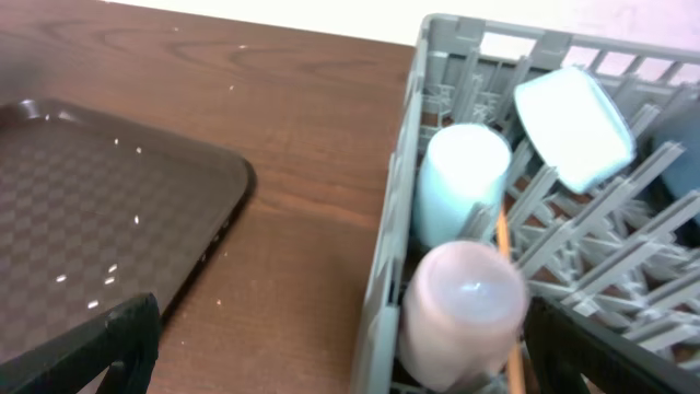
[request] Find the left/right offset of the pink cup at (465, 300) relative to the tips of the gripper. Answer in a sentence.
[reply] The lateral shift required before the jaws line up with the pink cup at (465, 300) is 0.06 m right.
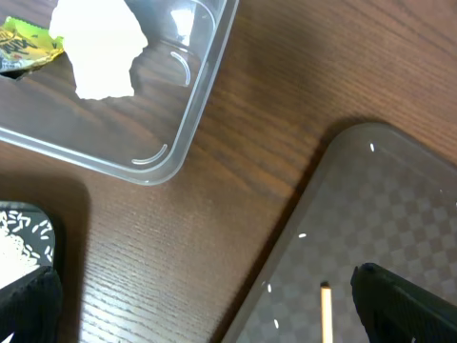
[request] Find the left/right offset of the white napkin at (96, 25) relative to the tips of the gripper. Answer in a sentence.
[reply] The lateral shift required before the jaws line up with the white napkin at (96, 25) is 0.08 m left.
